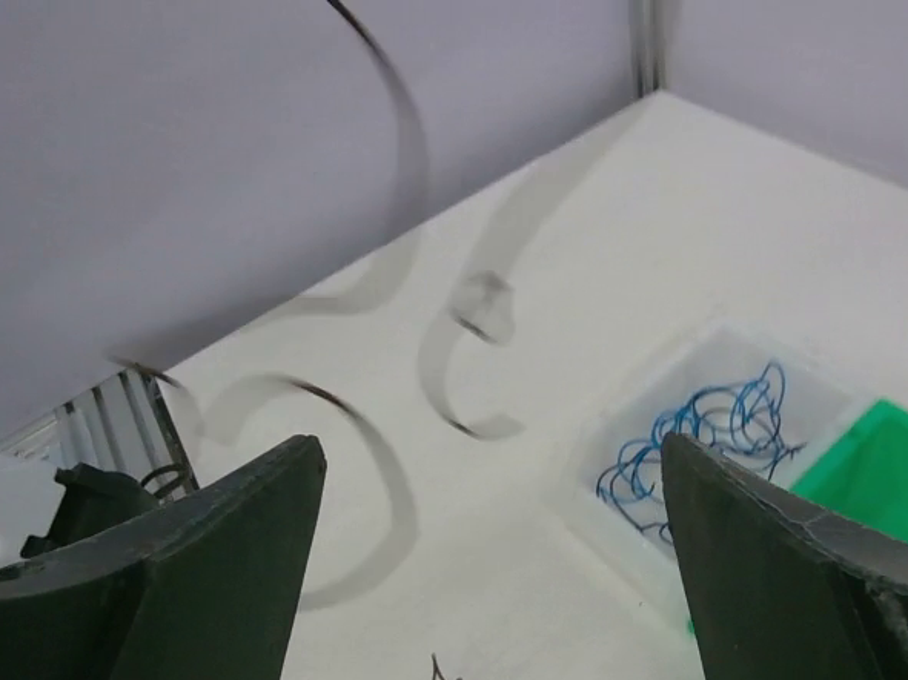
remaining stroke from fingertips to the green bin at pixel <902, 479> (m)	0.130
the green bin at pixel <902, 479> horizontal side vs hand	right
